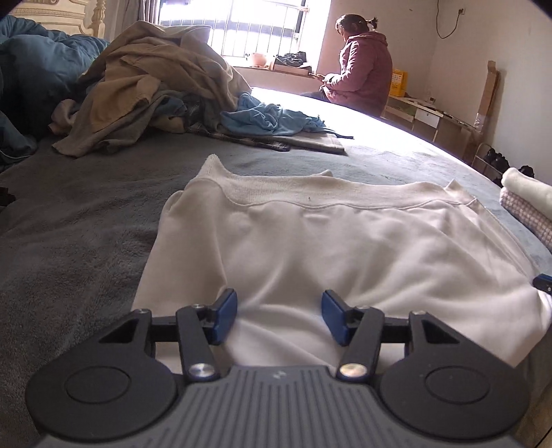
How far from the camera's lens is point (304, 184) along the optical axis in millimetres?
284

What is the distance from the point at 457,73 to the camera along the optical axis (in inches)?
64.68

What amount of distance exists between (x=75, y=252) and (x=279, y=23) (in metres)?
3.201

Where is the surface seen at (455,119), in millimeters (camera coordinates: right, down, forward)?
(1490, -964, 1606)

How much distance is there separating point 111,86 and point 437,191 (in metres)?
0.598

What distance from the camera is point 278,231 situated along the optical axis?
0.655ft

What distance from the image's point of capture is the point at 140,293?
0.447ft

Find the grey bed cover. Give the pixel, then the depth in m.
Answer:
(76, 221), 0.194 m

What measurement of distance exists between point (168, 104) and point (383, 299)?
461 millimetres

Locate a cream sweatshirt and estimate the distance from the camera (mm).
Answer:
(345, 248), 193 mm

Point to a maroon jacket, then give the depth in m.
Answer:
(362, 79), 1.203 m

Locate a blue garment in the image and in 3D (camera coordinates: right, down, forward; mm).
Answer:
(269, 121), at (-17, -245, 516)

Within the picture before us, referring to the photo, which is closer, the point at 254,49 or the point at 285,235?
the point at 285,235

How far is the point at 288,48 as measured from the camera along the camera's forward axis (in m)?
2.412

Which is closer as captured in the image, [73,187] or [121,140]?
[73,187]

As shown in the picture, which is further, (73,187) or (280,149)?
(280,149)

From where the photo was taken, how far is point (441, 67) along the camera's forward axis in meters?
1.823

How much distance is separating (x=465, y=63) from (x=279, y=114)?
95.76 inches

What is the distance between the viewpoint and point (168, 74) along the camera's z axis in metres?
0.422

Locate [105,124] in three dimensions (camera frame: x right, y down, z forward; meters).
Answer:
(-0.303, -0.195, 0.347)

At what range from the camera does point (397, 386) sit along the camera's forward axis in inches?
1.95
